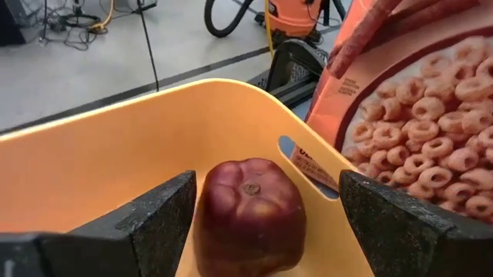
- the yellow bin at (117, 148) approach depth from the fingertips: 2.4 cm
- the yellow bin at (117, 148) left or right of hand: left
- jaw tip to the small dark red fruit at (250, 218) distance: 1.8 cm
